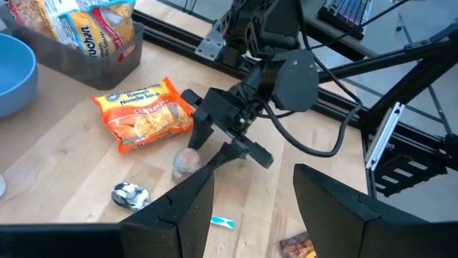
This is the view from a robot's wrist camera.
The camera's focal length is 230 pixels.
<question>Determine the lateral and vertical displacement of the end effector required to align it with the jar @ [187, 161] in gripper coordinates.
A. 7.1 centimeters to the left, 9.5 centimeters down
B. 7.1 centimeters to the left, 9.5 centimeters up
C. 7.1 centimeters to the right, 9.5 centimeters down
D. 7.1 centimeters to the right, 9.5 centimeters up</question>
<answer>A. 7.1 centimeters to the left, 9.5 centimeters down</answer>
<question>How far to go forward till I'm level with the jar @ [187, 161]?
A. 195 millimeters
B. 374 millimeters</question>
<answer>A. 195 millimeters</answer>
